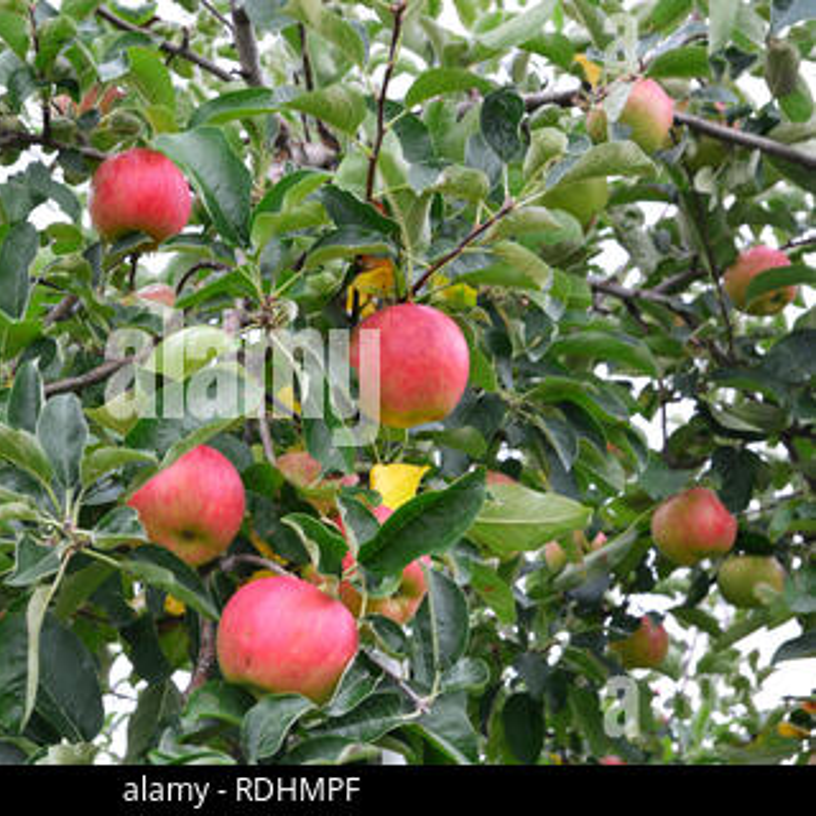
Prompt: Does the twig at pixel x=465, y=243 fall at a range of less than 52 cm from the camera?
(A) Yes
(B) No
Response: (B)

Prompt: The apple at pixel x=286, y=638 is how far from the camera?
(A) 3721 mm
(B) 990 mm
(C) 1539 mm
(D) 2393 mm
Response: (B)

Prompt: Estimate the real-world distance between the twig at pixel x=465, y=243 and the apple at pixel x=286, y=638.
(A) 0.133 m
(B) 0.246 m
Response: (B)

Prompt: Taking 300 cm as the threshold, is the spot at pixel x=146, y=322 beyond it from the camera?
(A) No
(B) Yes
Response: (A)

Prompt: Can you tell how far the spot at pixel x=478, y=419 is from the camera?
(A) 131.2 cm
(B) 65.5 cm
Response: (A)

